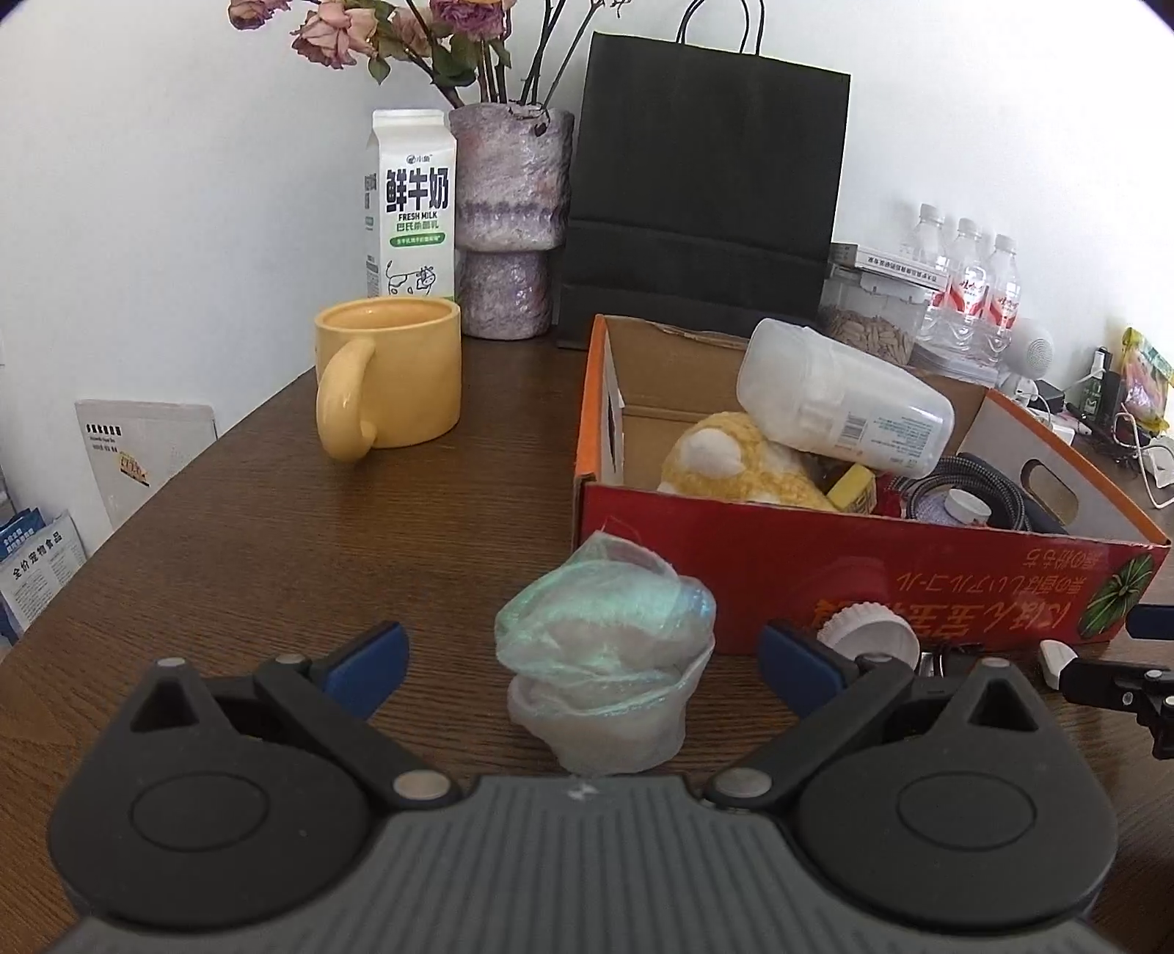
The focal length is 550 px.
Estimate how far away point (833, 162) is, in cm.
40.9
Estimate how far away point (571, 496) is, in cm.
29.2
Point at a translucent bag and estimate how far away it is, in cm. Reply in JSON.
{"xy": [609, 641], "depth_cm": 13.4}
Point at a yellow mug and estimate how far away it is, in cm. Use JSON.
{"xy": [385, 356], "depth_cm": 28.7}
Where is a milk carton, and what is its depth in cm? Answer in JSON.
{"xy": [409, 183], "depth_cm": 40.5}
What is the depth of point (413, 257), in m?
0.442
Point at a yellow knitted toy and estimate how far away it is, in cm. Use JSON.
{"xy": [723, 459], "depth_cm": 21.1}
